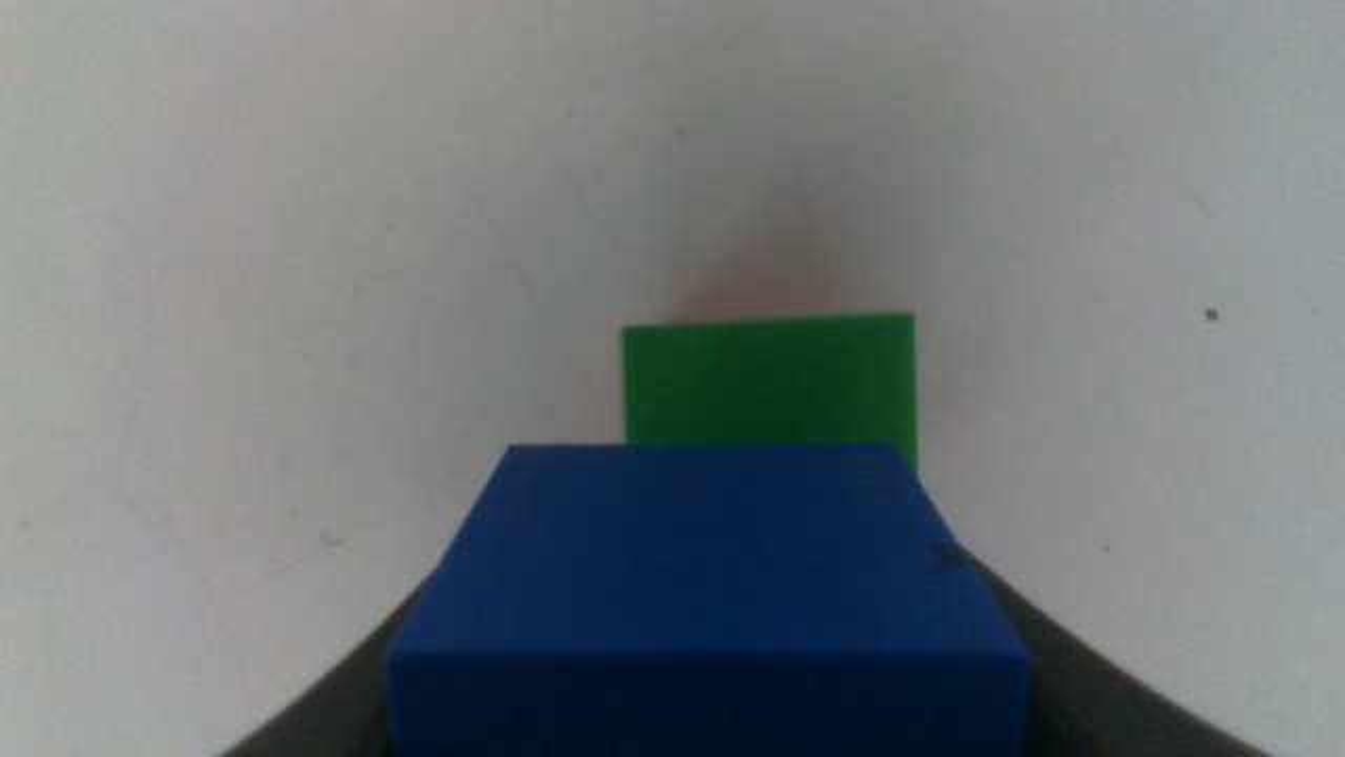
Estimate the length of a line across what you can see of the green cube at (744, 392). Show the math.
Real size ≈ 5.2 cm
Edge pixels: (623, 392), (915, 392)
Size in the image = 915 − 623 = 292 px
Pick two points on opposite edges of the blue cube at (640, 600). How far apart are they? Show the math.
Real size ≈ 6.1 cm
Edge pixels: (417, 600), (995, 600)
Size in the image = 995 − 417 = 578 px
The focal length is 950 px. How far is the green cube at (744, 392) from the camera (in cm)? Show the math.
Depth = focal length × real size ÷ size in the image = 950 × 5.2 ÷ 292 = 16.9 cm
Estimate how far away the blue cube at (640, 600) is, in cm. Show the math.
Depth = focal length × real size ÷ size in the image = 950 × 6.1 ÷ 578 = 10.0 cm
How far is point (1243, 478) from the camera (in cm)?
25.9
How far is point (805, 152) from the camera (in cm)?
25.6
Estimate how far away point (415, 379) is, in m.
0.261
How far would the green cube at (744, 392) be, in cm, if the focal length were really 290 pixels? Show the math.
Depth = focal length × real size ÷ size in the image = 290 × 5.2 ÷ 292 = 5.2 cm
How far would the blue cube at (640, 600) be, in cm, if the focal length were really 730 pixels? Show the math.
Depth = focal length × real size ÷ size in the image = 730 × 6.1 ÷ 578 = 7.7 cm
